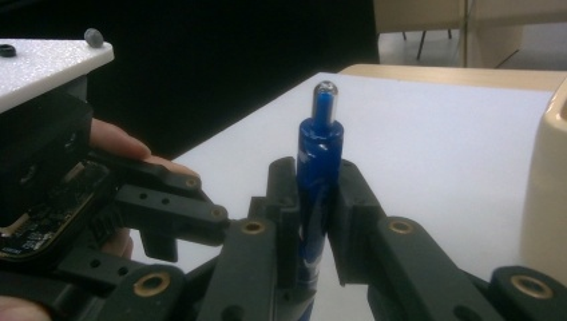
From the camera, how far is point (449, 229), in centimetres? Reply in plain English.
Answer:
22.3 cm or so.
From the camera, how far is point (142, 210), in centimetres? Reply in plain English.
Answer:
12.4 cm or so.
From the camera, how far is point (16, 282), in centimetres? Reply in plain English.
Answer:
8.6 cm or so.
